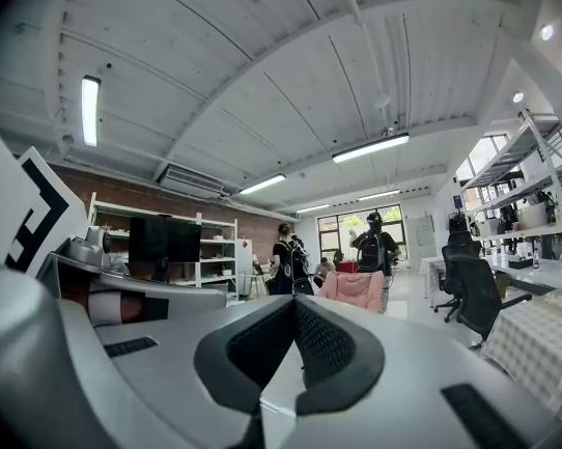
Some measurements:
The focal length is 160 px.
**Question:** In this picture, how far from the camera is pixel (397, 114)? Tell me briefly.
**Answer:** From the viewpoint of this photo, pixel (397, 114) is 155.5 cm away.

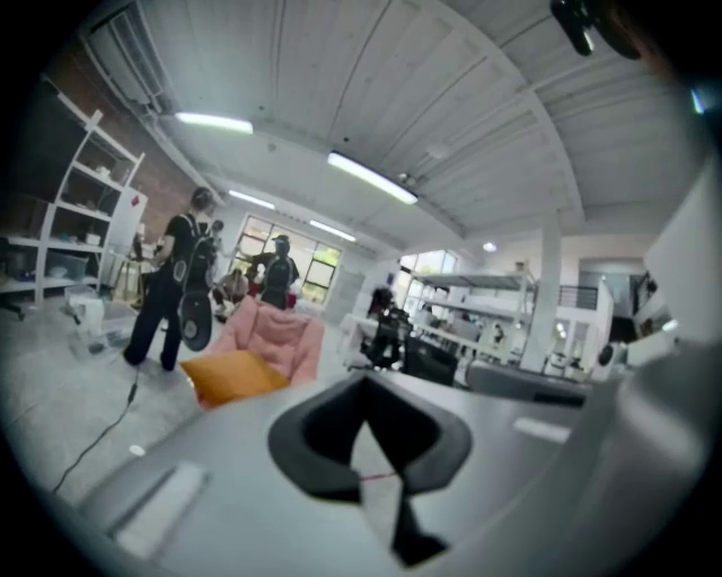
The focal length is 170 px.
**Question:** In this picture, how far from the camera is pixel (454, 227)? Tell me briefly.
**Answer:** From the viewpoint of this photo, pixel (454, 227) is 258.4 cm away.

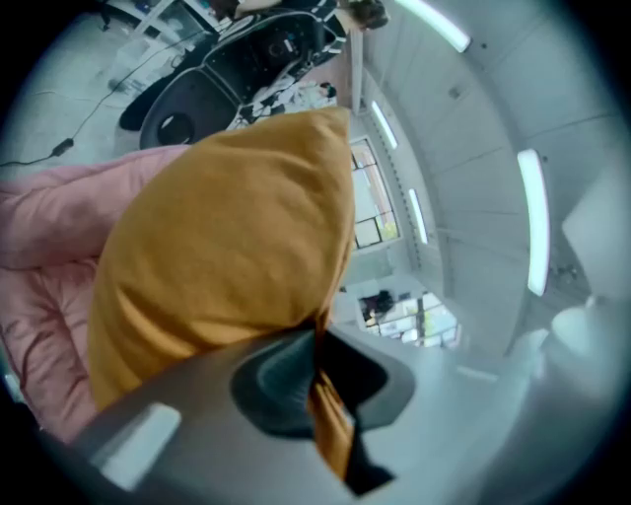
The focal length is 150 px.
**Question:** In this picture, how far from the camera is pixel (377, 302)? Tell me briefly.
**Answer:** From the viewpoint of this photo, pixel (377, 302) is 445.9 cm away.

